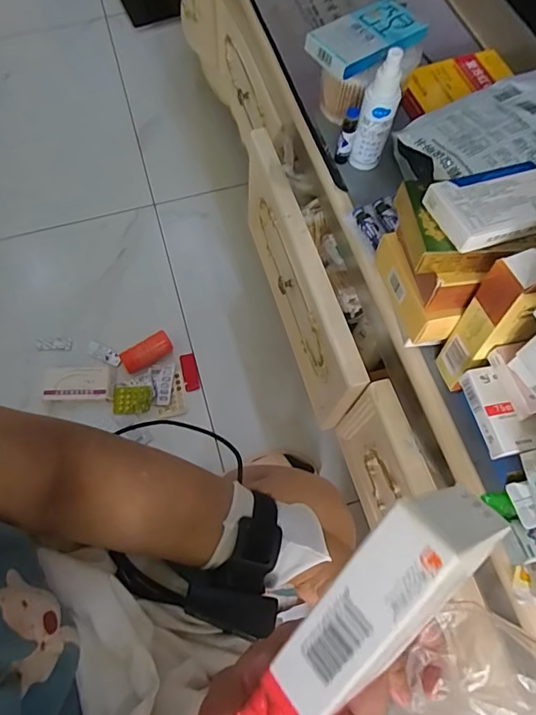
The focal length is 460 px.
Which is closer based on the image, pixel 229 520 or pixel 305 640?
pixel 305 640

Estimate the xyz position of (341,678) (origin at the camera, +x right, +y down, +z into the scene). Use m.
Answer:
(0.021, 0.095, 0.140)

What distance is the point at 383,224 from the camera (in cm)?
55.1

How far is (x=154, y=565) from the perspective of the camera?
39.9 centimetres

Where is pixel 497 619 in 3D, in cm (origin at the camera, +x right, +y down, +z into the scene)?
(16.0, 18.5, 34.3)

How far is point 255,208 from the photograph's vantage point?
2.542 ft

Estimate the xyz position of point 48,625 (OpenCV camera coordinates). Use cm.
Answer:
(-12.8, 15.4, 25.7)

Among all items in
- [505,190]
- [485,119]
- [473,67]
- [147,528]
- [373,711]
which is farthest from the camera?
[473,67]

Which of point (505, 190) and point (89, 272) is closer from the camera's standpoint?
point (505, 190)

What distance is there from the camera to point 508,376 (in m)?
0.406

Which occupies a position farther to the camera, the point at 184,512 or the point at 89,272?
the point at 89,272

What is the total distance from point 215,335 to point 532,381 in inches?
34.79

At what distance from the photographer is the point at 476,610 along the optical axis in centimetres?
35.2

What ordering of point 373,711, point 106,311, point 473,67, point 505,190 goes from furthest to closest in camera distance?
point 106,311 → point 473,67 → point 505,190 → point 373,711

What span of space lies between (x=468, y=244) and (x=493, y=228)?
0.022 meters

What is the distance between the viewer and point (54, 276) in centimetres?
108.2

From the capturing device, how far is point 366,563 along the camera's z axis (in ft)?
0.458

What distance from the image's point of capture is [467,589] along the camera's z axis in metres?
0.360

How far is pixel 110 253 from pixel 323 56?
73.6 cm

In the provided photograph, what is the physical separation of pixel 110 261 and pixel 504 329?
0.939 m

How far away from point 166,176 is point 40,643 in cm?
123.7

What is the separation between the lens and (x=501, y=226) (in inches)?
14.78

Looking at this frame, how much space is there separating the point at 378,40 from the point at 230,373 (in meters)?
0.788
